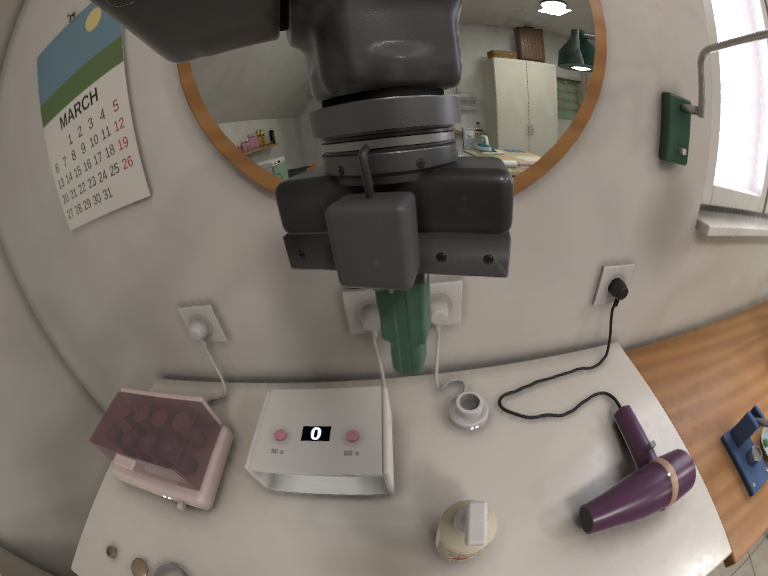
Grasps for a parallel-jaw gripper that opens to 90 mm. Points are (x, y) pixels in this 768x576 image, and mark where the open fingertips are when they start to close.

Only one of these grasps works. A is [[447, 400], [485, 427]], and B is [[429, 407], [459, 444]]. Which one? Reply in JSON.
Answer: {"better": "A", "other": "misses"}

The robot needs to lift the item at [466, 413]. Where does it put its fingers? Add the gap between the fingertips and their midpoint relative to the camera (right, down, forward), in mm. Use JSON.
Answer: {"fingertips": [[441, 410], [493, 417]], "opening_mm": 87, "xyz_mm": [134, 203, 445]}

